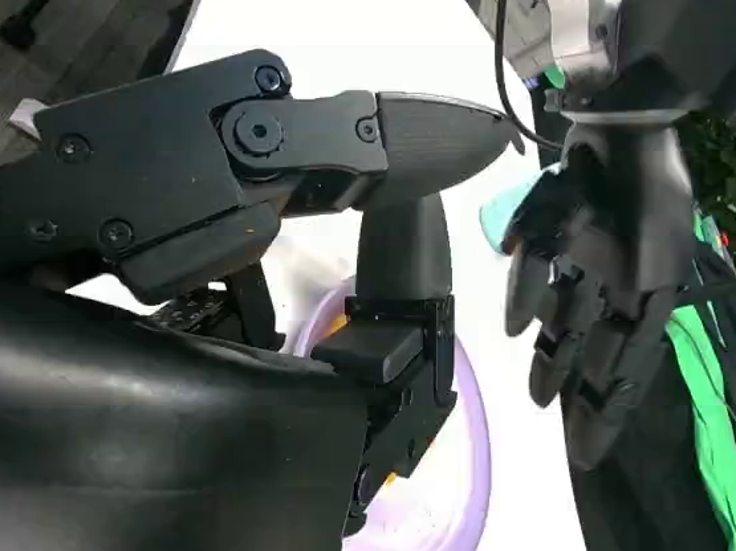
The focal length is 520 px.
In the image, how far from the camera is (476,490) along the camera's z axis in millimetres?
349

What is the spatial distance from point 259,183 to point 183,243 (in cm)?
1.3

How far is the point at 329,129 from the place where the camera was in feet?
0.237

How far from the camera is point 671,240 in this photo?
17.3 cm

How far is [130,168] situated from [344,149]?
2.8 centimetres

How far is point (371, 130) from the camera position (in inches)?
3.00

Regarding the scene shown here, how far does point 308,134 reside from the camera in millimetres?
70

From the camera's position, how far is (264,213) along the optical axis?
0.066 meters

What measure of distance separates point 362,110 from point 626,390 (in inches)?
6.74

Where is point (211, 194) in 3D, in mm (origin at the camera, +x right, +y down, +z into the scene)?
(-19, -10, 62)

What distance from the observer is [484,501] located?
343mm

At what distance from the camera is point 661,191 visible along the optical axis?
0.169 m

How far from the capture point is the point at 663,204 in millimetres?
170

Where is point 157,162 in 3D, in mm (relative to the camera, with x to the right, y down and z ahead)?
(-24, -13, 60)

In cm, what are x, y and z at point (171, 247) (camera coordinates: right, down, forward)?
(-2.3, -0.3, 6.1)
